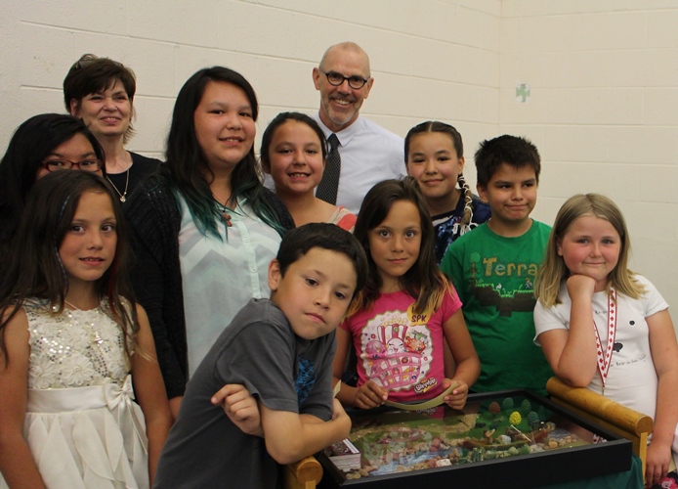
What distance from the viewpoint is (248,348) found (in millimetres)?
1360

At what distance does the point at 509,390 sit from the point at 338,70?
4.91ft

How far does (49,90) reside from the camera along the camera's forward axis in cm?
271

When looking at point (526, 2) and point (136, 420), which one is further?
point (526, 2)

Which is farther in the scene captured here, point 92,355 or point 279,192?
point 279,192

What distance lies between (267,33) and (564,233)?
6.39ft

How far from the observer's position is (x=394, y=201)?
2.12m

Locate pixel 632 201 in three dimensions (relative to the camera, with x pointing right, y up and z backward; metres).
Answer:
(1.87, 0.27, -4.27)

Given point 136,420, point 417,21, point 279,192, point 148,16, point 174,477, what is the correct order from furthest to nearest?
point 417,21
point 148,16
point 279,192
point 136,420
point 174,477

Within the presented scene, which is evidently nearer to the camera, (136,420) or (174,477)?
(174,477)

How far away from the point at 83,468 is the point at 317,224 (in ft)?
2.68

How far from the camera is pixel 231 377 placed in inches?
53.5

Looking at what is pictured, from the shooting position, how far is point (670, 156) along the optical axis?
4145 mm

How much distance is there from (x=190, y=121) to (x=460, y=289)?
1.10 metres

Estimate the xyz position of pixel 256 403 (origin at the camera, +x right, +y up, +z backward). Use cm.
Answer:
(-16, -32, -134)

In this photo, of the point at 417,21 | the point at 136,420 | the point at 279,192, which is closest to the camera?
the point at 136,420

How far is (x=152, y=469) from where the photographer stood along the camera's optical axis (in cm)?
175

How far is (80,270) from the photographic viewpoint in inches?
65.7

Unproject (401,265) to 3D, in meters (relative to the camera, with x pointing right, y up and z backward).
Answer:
(0.19, -0.07, -2.10)

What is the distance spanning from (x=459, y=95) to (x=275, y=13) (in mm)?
1505

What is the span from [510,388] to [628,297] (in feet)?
1.57

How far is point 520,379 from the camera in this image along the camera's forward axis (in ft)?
7.48

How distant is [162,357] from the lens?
179 cm
